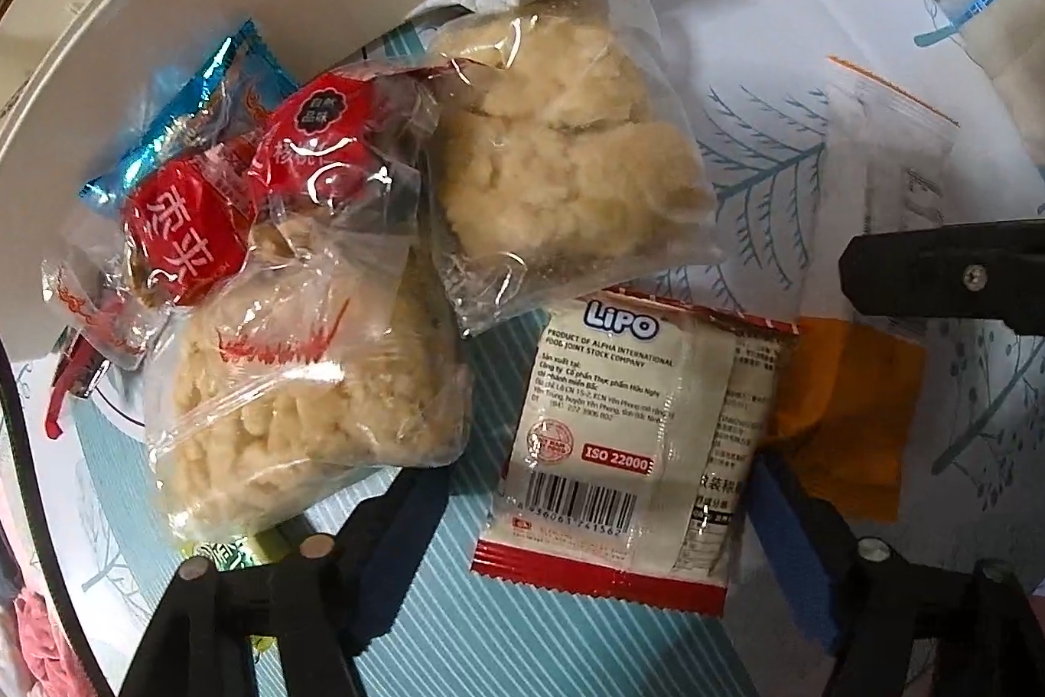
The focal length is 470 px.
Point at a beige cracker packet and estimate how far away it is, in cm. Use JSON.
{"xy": [646, 411], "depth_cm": 11.0}
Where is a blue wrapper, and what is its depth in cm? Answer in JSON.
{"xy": [242, 83], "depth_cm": 8.7}
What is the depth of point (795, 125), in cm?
13.1
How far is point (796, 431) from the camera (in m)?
0.115
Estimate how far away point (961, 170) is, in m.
0.132
